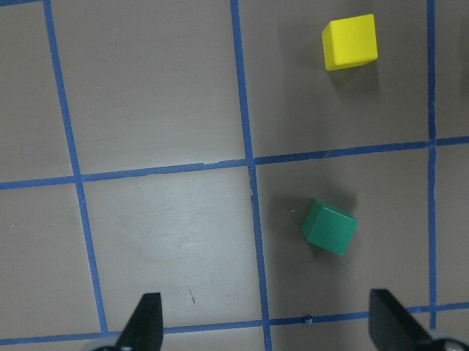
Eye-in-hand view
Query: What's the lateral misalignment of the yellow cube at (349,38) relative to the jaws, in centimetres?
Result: right 11.3
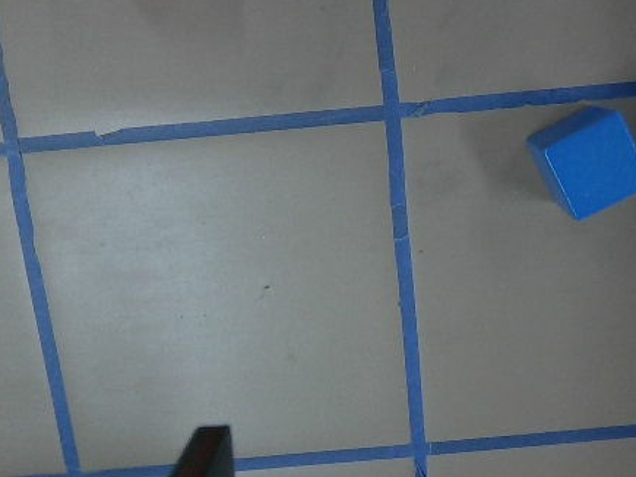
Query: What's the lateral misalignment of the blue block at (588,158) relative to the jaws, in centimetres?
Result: right 10.4
